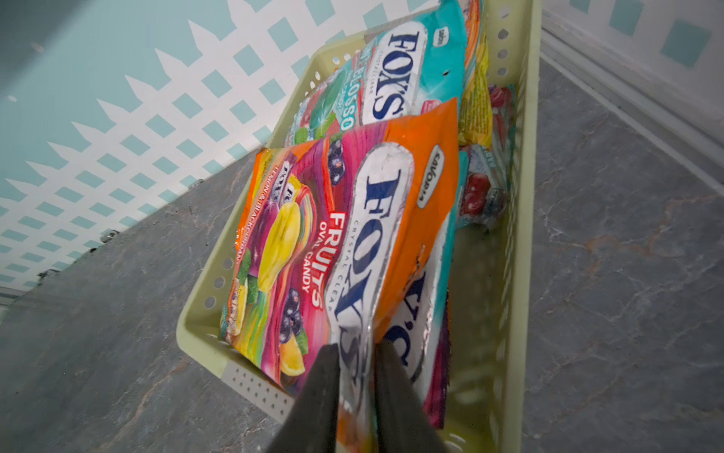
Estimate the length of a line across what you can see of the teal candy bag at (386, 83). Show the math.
Actual size ≈ 14.8 cm
Opposite edges: (286, 139), (467, 40)
Apparent size = √((467 - 286)² + (139 - 40)²) = 206 px
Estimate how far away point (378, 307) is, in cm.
8.6
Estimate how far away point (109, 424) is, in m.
0.29
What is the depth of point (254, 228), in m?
0.17
